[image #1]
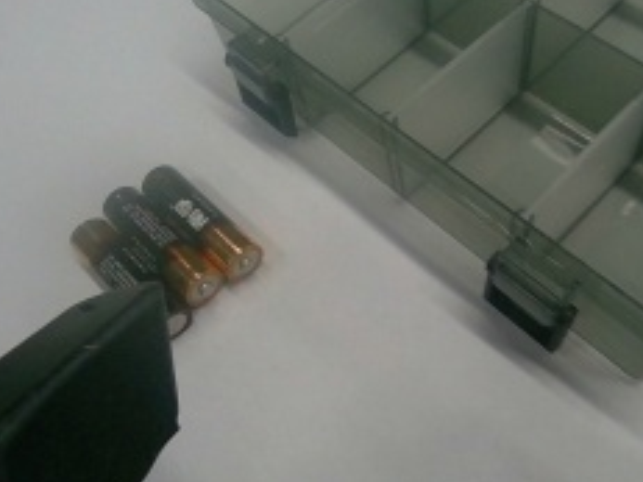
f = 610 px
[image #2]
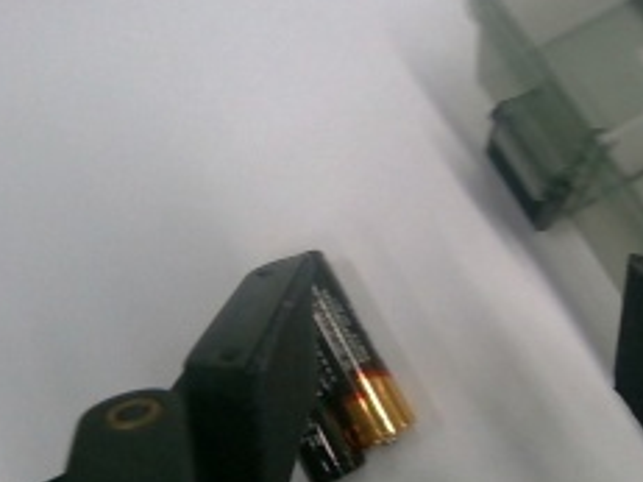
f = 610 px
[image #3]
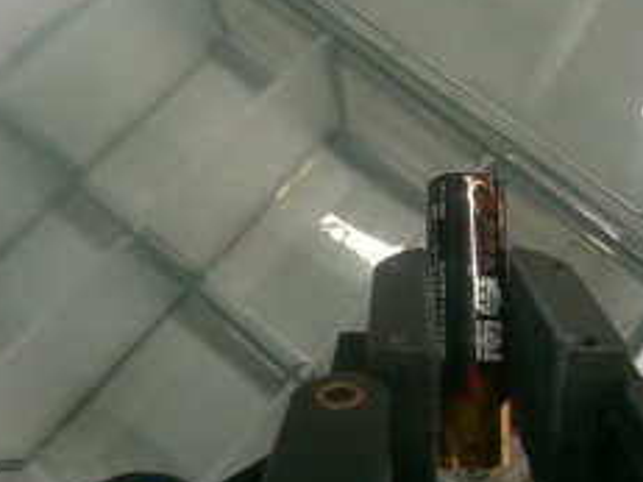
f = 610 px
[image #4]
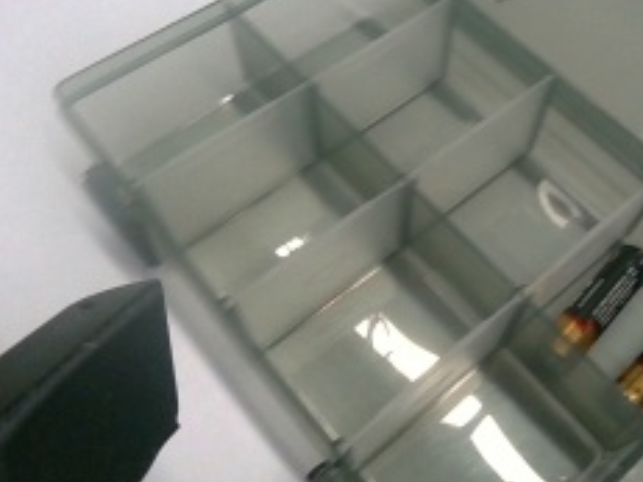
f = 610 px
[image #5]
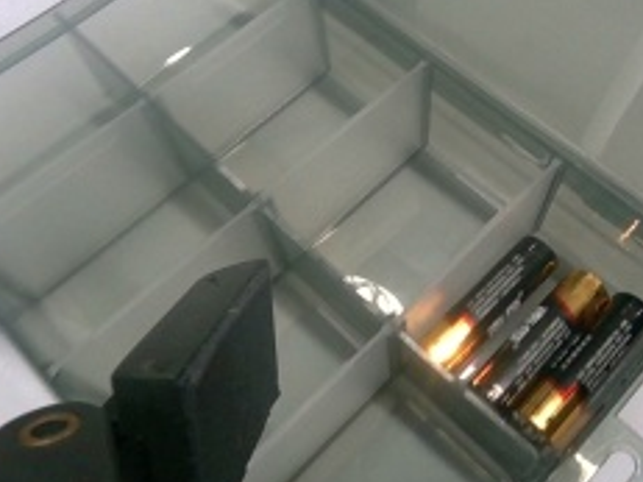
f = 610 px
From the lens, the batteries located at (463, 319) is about 0.16 meters away.
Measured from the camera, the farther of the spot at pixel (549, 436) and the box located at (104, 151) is the box located at (104, 151).
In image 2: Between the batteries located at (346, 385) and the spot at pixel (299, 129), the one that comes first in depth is the batteries located at (346, 385).
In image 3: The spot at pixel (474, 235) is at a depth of 0.09 meters.
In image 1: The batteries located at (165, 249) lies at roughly 0.20 meters from the camera.
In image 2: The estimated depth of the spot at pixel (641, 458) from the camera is 0.13 meters.
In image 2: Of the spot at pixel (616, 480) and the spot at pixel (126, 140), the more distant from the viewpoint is the spot at pixel (126, 140).
